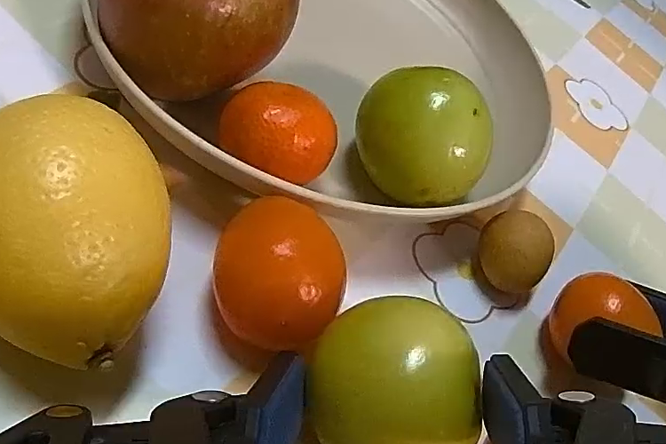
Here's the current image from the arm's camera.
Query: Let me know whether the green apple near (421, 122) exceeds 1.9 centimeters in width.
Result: yes
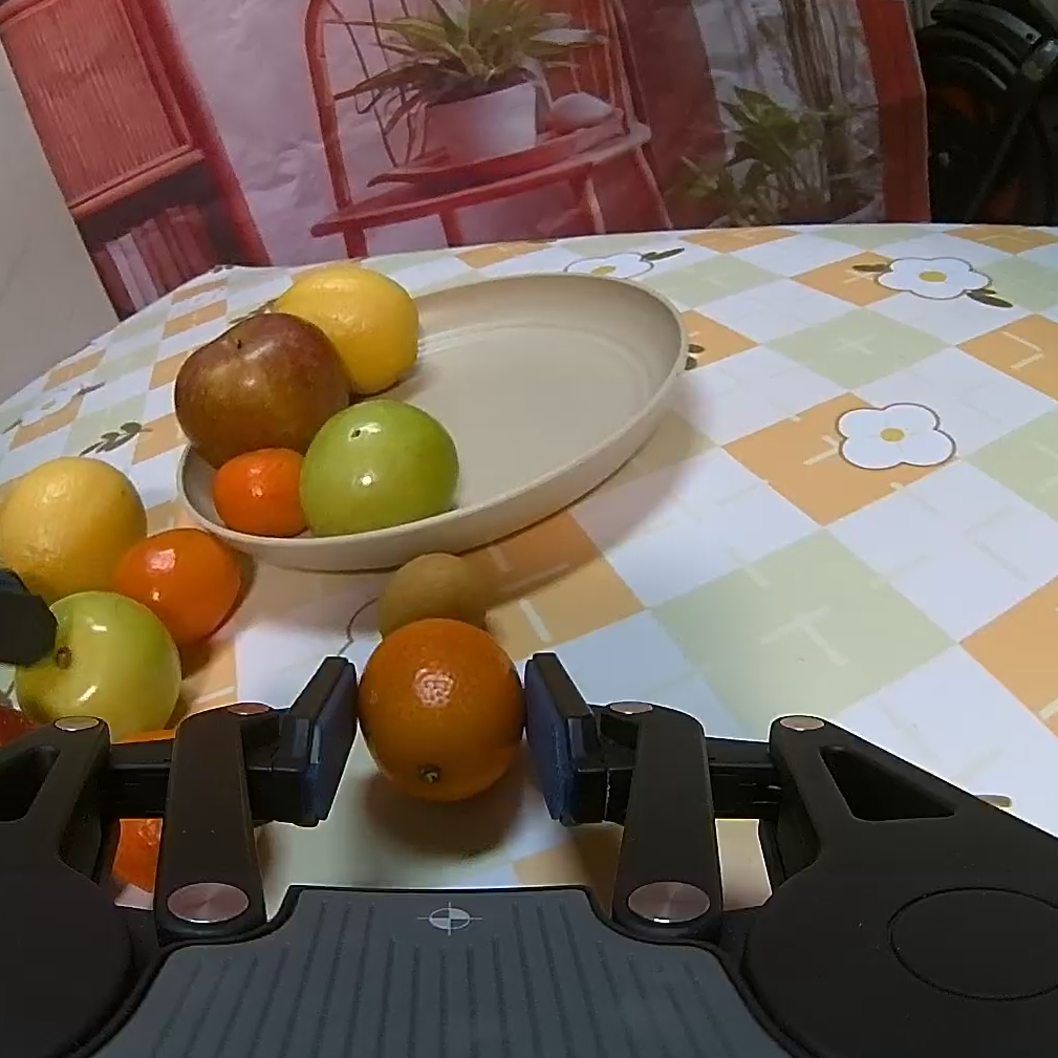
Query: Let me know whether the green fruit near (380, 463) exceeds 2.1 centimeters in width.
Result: yes
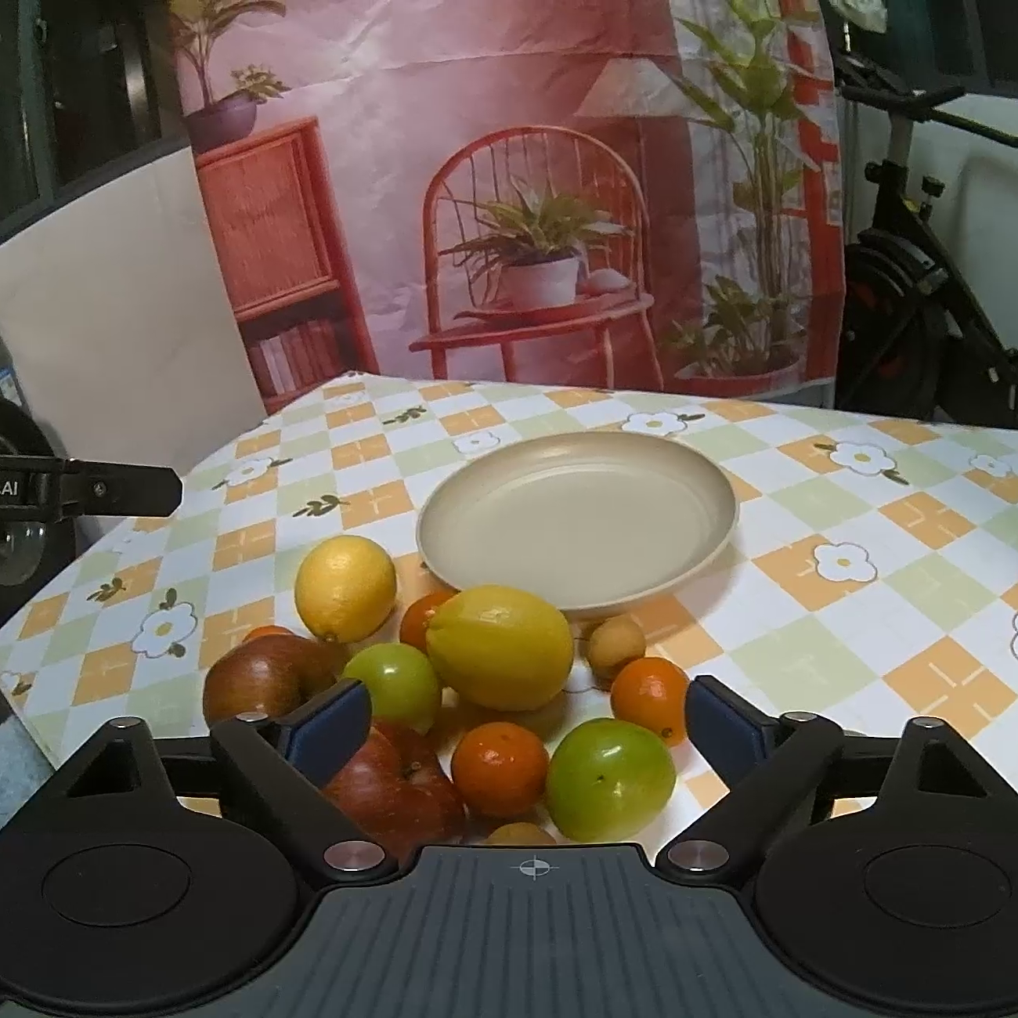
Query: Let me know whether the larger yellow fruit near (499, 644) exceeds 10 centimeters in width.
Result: no
